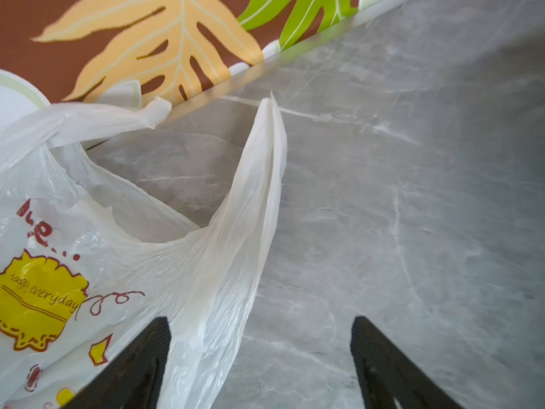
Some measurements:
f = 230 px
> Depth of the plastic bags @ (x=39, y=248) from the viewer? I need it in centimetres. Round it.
21 cm
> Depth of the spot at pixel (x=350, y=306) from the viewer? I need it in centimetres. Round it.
19 cm
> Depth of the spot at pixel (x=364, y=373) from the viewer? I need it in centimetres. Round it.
9 cm
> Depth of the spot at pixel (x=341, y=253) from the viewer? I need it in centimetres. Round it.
20 cm
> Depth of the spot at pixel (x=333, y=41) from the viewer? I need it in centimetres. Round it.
26 cm
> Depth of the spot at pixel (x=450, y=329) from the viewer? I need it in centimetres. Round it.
18 cm
